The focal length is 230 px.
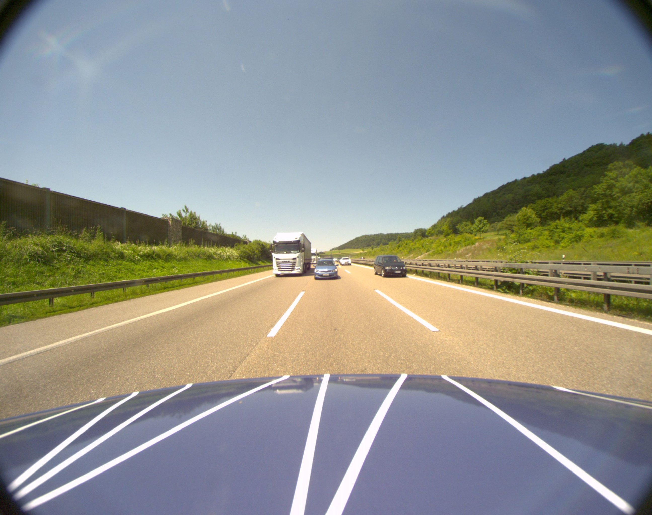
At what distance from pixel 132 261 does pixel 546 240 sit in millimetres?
49767

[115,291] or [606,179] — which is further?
[606,179]

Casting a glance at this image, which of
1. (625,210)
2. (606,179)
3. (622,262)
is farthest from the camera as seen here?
(606,179)

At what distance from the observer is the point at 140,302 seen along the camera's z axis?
9.64 meters

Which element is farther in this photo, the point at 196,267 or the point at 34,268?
the point at 196,267

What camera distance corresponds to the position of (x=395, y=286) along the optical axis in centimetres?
1256

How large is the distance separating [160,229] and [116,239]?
16.2 feet

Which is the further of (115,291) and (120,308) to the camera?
(115,291)

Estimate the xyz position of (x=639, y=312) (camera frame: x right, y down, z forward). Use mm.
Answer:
(7679, 1277, 5625)

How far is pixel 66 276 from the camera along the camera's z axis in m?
11.0

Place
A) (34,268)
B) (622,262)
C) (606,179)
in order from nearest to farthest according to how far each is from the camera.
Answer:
1. (34,268)
2. (622,262)
3. (606,179)

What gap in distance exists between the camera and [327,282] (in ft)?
48.9

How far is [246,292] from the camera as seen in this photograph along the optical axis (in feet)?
38.2

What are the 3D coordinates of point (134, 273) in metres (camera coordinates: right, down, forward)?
(-12.29, 0.87, 14.57)

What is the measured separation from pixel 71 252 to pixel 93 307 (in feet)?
21.8

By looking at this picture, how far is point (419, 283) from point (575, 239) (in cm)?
3378

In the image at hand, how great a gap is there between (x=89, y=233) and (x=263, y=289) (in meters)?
12.7

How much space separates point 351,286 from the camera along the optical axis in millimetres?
12990

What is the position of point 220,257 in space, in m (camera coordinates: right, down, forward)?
(-13.27, -0.26, 28.38)

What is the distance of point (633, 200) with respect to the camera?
120 ft

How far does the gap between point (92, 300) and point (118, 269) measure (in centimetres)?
634

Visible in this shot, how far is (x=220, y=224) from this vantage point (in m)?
42.4

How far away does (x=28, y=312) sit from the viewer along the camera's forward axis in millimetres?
6902
